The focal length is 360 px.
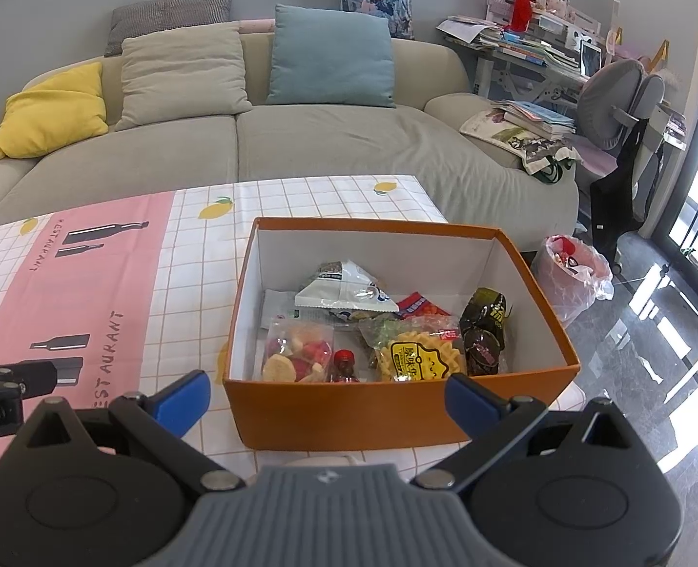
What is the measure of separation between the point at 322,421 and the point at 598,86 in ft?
4.184

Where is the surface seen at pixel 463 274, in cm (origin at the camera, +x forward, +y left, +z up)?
(45.2, -14.7, 1.1)

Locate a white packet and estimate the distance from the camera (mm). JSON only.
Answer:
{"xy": [344, 293], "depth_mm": 369}

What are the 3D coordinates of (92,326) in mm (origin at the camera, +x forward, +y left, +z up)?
(375, 321, -54)

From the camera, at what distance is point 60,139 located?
801 mm

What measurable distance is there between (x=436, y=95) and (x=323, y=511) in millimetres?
1548

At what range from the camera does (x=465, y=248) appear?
0.425 m

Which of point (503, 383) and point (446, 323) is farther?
point (446, 323)

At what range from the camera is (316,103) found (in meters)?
1.120

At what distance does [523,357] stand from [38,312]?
62.1 cm

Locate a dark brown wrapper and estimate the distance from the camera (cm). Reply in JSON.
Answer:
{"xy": [483, 335], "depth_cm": 35.4}

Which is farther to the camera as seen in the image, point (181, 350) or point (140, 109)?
point (140, 109)

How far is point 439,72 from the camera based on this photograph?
4.232 ft

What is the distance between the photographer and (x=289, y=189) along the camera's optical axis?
66.6cm

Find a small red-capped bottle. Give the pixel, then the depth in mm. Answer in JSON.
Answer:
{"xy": [344, 364], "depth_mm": 355}

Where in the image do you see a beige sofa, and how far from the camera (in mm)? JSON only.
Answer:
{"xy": [286, 154], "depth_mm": 788}

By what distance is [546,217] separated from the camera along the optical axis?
3.136 feet

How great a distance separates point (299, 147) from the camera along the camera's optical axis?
0.816m

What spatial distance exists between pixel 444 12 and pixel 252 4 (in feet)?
2.758

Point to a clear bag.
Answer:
(571, 281)

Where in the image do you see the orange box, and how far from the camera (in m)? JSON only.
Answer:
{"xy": [335, 418], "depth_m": 0.262}

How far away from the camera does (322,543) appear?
41 mm
